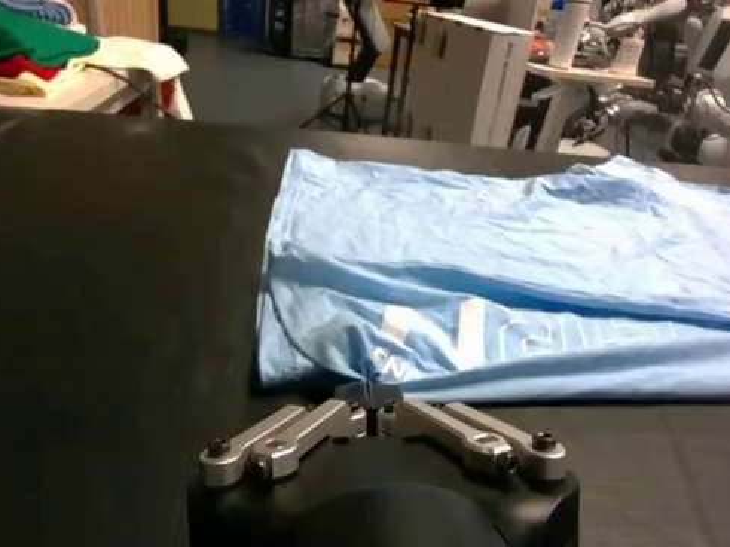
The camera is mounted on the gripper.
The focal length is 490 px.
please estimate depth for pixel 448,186 47 centimeters
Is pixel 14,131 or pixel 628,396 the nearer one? Pixel 628,396
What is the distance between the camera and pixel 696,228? 46 centimeters
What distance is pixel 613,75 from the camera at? 137 centimeters
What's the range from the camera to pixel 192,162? 46 centimeters
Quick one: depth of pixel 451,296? 30 centimeters
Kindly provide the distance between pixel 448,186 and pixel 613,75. 119 centimeters
